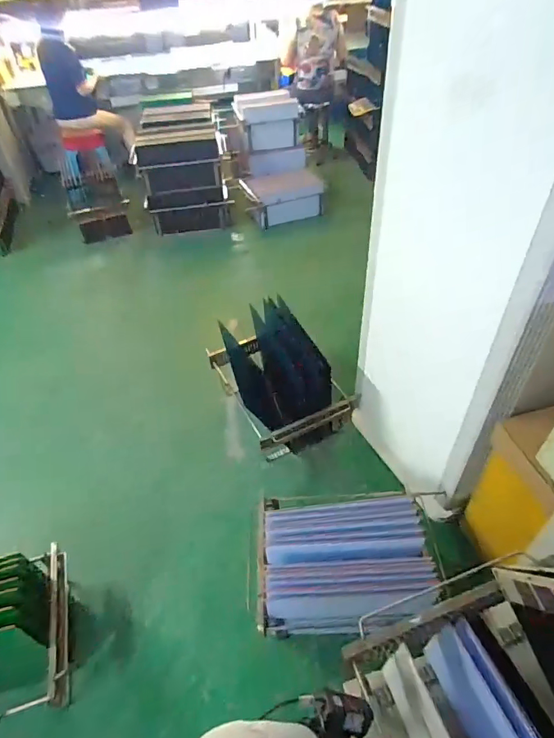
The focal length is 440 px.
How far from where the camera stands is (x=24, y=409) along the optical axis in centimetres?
224.0

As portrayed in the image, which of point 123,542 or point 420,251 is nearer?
point 420,251

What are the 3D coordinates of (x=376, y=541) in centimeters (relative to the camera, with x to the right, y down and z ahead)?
(27.0, 47.0, 120.2)

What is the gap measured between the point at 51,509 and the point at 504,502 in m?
1.926

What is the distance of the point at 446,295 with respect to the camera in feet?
3.855

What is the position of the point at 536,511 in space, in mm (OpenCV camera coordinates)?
(637, 350, 1085)

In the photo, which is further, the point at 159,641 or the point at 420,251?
the point at 159,641

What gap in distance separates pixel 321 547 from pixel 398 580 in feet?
0.707

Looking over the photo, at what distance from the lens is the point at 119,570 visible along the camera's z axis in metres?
2.081

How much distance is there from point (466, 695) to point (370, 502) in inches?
21.06

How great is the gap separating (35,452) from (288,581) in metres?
1.564

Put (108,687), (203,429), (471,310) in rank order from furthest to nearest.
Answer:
(203,429)
(108,687)
(471,310)

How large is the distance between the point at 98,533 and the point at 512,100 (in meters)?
2.234

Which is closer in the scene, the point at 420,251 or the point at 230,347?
the point at 420,251

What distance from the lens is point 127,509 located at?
7.386 ft

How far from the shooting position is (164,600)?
4.791 feet

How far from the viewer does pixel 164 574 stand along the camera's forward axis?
1.496 meters

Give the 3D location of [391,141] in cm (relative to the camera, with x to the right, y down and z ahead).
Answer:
(29.2, -58.2, 112.8)

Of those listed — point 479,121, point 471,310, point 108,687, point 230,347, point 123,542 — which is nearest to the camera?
point 479,121

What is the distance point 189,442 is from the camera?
8.307ft

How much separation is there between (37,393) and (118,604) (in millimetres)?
1311

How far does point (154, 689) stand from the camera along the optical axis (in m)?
1.352

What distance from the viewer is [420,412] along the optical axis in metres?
1.421
